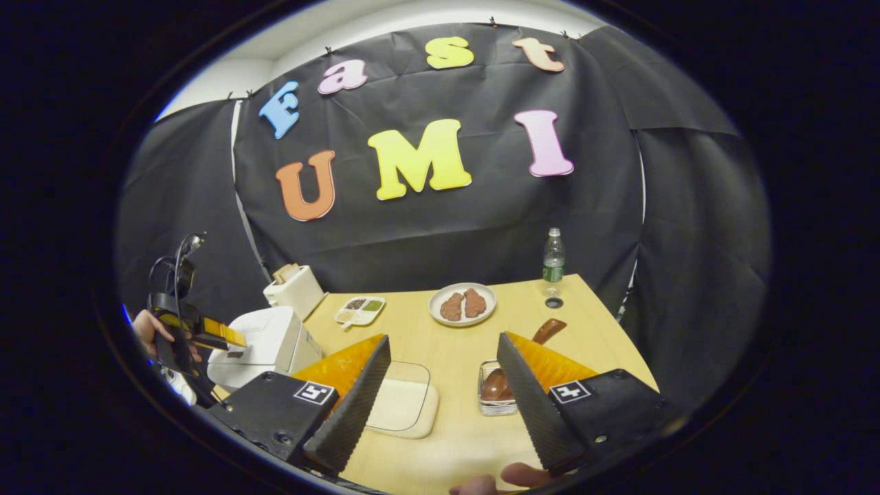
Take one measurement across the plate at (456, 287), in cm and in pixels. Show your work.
Physical size ≈ 19.9 cm
Opposite edges: (429, 304), (496, 304)
Size in pixels = 496 − 429 = 67 px
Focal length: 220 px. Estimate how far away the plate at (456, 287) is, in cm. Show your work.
Depth = focal length × physical size / size in pixels = 220 × 19.9 / 67 = 65.3 cm
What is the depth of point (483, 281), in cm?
82.5
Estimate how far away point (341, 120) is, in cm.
67.8
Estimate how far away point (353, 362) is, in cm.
10.1
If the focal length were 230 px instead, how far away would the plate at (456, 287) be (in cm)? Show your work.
Depth = focal length × physical size / size in pixels = 230 × 19.9 / 67 = 68.3 cm
